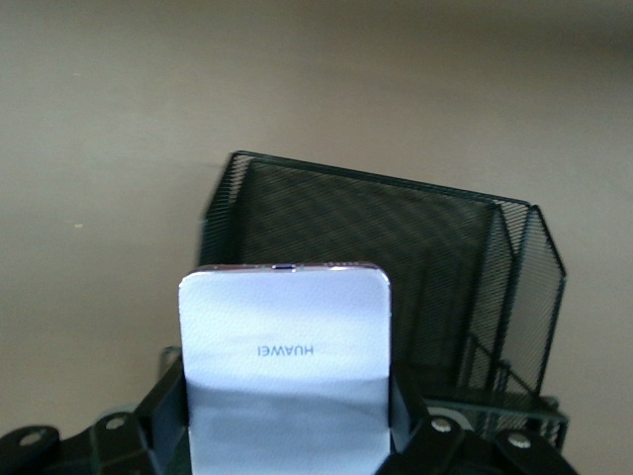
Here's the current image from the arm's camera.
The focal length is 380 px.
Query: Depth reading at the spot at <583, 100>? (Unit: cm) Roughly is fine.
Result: 36 centimeters
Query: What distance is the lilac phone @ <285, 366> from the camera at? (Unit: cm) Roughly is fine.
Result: 13 centimeters
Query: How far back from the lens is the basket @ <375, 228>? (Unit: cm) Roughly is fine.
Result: 37 centimeters
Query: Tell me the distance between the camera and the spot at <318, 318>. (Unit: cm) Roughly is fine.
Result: 13 centimeters
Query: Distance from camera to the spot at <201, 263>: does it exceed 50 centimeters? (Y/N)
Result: N
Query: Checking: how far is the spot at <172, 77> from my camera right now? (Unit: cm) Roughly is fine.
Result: 35 centimeters
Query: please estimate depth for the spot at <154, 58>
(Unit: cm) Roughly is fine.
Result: 35 centimeters
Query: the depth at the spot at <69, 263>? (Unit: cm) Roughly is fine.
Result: 36 centimeters
